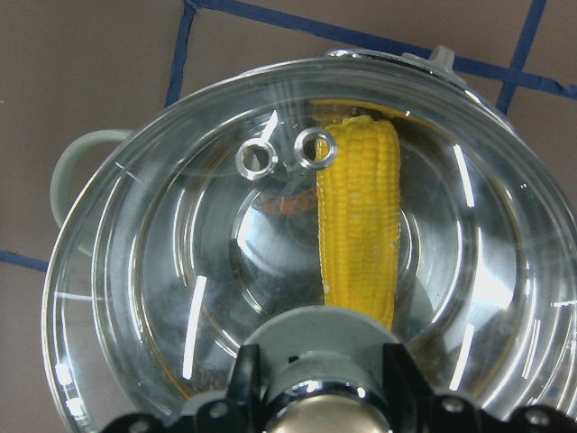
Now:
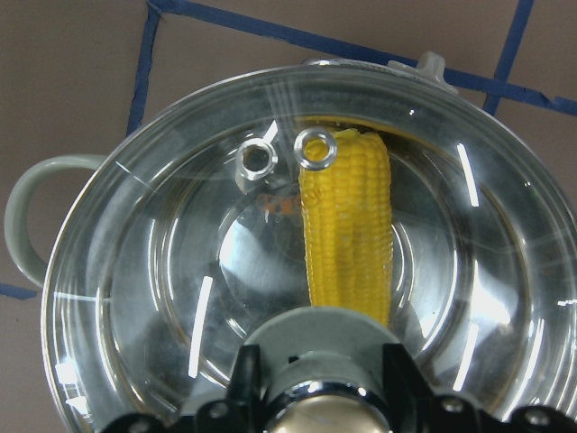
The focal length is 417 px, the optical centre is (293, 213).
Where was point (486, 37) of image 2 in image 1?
[502, 28]
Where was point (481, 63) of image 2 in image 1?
[498, 53]
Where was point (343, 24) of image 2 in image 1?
[365, 17]
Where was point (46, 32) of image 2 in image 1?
[91, 26]
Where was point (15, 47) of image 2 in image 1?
[63, 40]
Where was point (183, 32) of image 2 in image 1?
[216, 26]
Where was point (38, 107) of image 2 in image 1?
[82, 96]
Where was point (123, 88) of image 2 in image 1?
[159, 78]
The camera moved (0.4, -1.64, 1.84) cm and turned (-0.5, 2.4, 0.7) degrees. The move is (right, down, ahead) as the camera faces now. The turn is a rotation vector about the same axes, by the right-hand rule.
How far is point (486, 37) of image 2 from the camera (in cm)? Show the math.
Match in image 1: (502, 28)
Lens distortion: small
Corrected for the turn = (502, 28) rotated by (0.5, -2.4, -0.7) degrees = (479, 25)
Disparity in y = 25 - 37 = -12 px
Pixels from centre = 25 - 213 = -188 px
Depth = (focal length * move down - pixels from centre * move ahead) / disparity = (417 * (-1.64) - (-188) * 1.84) / (-12) = (-683.88 - (-345.92)) / (-12) = -337.96 / (-12) = 28.2 cm
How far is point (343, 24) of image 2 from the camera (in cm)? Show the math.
Match in image 1: (365, 17)
Lens distortion: small
Corrected for the turn = (365, 17) rotated by (0.5, -2.4, -0.7) degrees = (345, 13)
Disparity in y = 13 - 24 = -11 px
Pixels from centre = 13 - 213 = -200 px
Depth = (focal length * move down - pixels from centre * move ahead) / disparity = (417 * (-1.64) - (-200) * 1.84) / (-11) = (-683.88 - (-368)) / (-11) = -315.88 / (-11) = 28.7 cm
